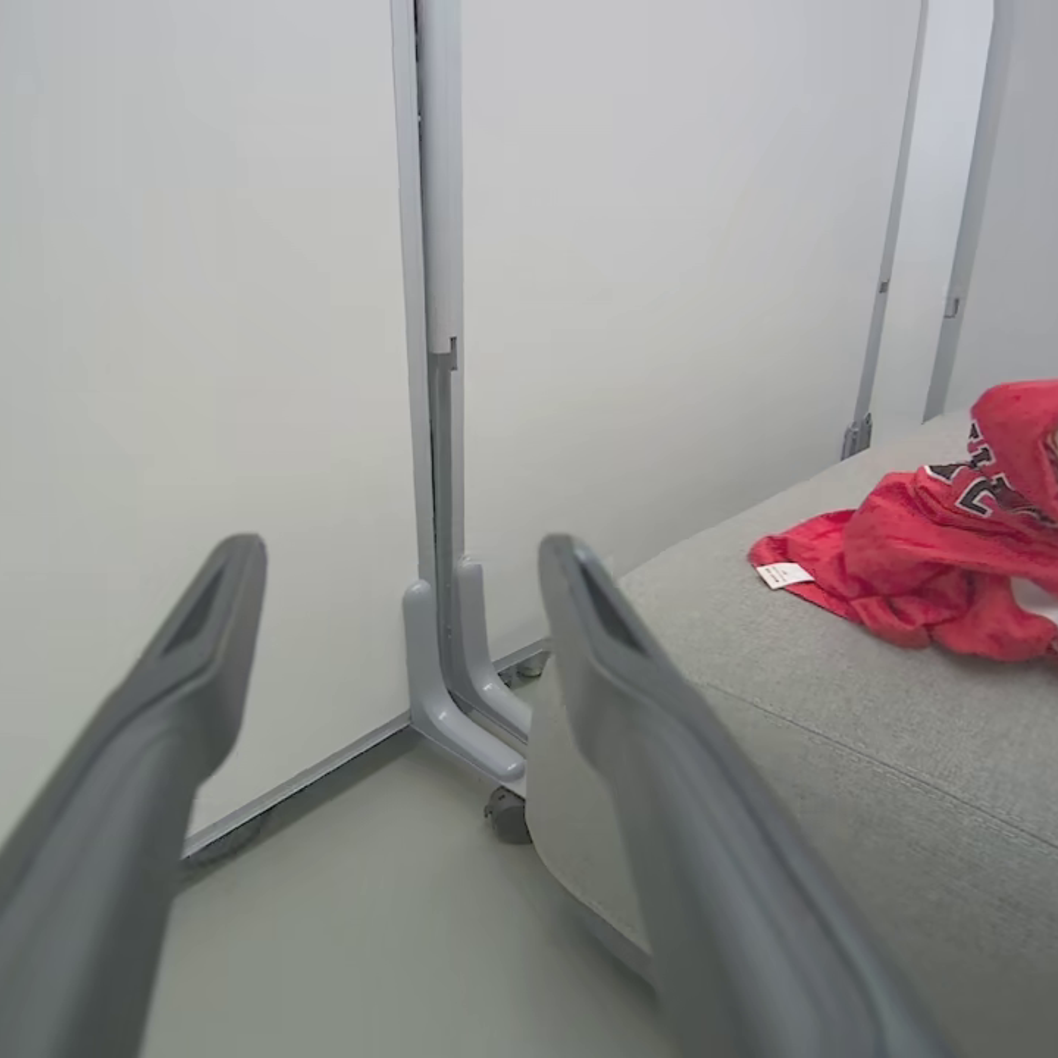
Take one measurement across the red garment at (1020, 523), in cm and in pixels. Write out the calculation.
Real size ~ 15.1 cm
Edges: (995, 658), (1047, 381)
Apparent size = sqrt((1047 - 995)**2 + (658 - 381)**2) = 282 px
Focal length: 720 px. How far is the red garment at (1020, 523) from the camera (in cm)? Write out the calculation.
Depth = focal length * real size / apparent size = 720 * 15.1 / 282 = 38.6 cm
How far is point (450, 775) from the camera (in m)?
0.86
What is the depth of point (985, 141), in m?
1.24
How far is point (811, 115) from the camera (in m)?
1.07
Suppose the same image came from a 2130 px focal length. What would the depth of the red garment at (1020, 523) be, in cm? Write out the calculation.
Depth = focal length * real size / apparent size = 2130 * 15.1 / 282 = 114.1 cm
